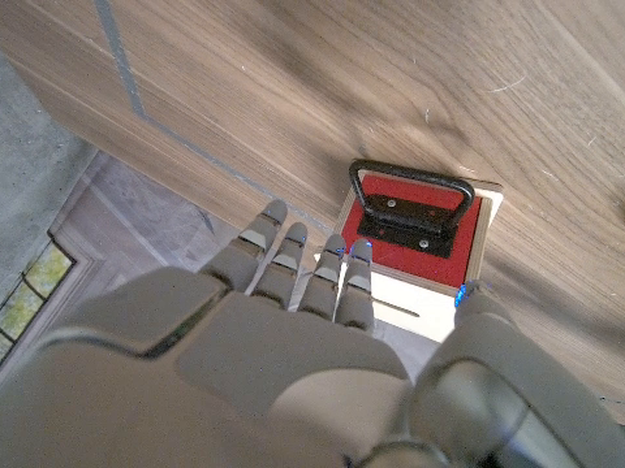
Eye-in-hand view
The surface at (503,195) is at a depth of 25.4 cm.
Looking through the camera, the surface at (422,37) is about 18.4 cm away.
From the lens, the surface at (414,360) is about 73.7 cm away.
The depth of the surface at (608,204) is 21.5 cm.
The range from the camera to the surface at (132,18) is 28.6 cm.
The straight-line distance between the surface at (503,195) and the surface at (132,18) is 37.4 cm.
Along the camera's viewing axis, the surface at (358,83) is 23.2 cm out.
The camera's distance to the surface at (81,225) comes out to 59.5 cm.
